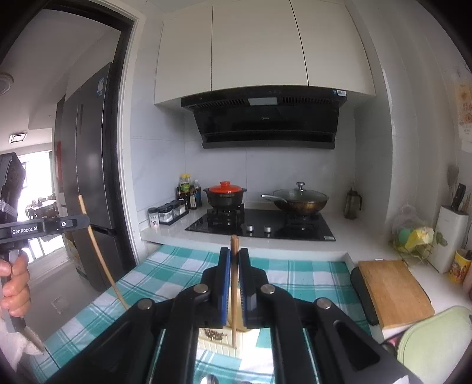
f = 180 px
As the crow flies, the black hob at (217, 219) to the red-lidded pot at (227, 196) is 14.4 centimetres.
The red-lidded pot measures 20.5 centimetres across.
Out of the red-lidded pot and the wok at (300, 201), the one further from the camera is the red-lidded pot.
